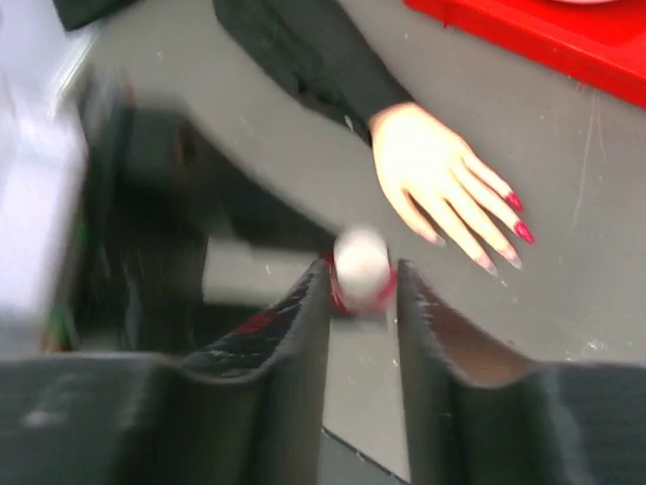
Q1. Sideways move to line up with the nails at (513, 203), please.
A: left 5.0 inches B: right 5.0 inches
A1. B

Q2. Sideways adjustment for the black sleeve at (284, 26)?
A: right 3.5 inches B: left 3.5 inches
A2. B

Q3. Determine the axial distance between the fingertips and the nails at (513, 203).
A: 7.3 inches B: 4.9 inches
A3. A

